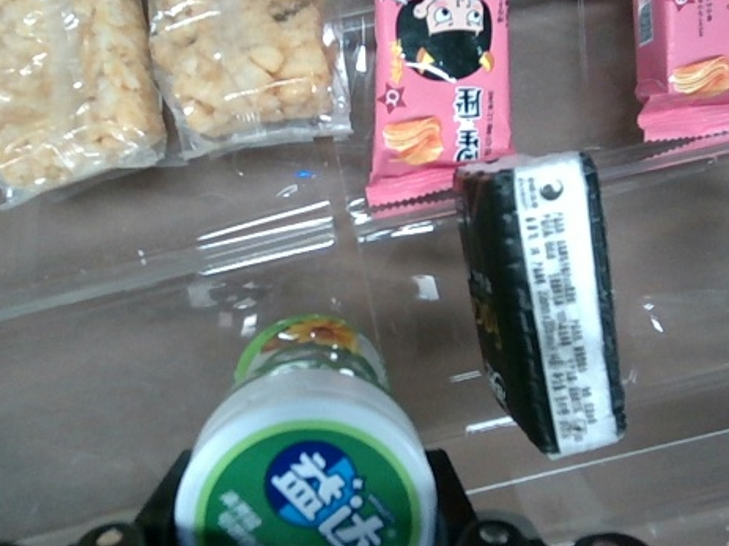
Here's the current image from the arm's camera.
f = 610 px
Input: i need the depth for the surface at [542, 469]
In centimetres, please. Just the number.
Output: 30.6
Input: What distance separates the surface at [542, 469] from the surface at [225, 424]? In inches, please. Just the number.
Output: 9.0
